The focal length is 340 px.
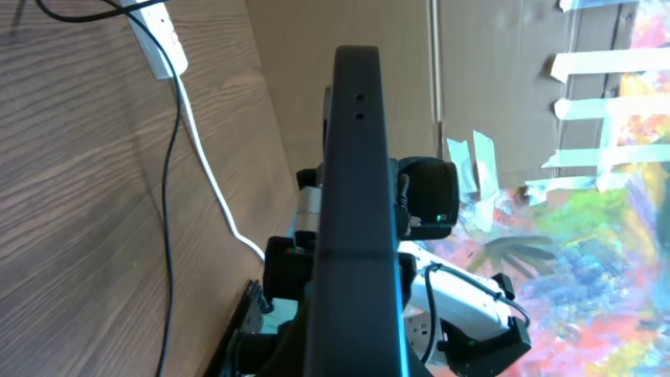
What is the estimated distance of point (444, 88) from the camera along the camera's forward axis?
86.4 cm

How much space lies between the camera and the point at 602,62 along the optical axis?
2.602 ft

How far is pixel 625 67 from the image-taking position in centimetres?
79.2

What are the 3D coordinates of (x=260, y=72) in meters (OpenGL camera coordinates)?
(-0.191, 0.294, -0.859)

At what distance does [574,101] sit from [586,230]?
424 millimetres

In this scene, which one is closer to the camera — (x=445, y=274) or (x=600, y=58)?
(x=445, y=274)

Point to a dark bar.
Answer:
[356, 178]

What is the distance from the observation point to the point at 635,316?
3.790ft

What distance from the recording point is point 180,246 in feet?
1.615

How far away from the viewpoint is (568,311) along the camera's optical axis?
46.64 inches

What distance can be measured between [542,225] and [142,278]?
1067mm

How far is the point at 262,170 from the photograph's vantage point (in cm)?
80.9

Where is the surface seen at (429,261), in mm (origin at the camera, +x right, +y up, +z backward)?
(103, -79, -373)

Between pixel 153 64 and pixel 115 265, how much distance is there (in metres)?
0.271

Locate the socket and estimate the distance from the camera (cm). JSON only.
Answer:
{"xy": [166, 36], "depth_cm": 46.9}

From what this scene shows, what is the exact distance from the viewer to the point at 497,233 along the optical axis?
106.4 centimetres

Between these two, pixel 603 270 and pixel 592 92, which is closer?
pixel 592 92

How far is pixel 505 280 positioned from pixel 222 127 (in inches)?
21.12

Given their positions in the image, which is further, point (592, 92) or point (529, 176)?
point (529, 176)
